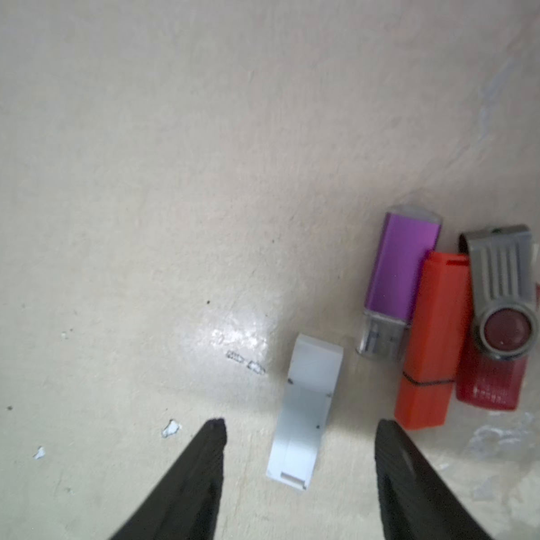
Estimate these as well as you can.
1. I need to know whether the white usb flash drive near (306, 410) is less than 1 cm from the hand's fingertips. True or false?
false
